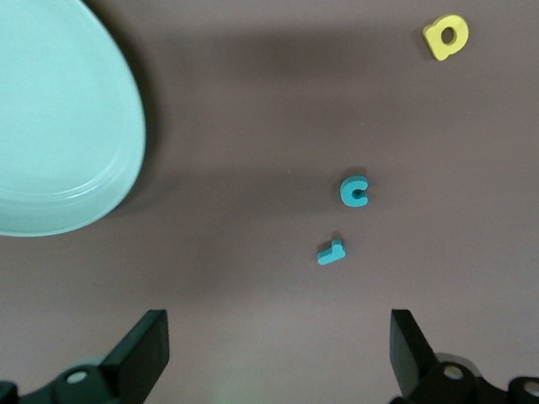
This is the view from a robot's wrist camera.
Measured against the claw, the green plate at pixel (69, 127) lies left.
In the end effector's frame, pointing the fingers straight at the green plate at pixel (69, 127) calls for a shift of 0.151 m left and 0.086 m up.
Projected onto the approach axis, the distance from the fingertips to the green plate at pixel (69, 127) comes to 0.101 m.
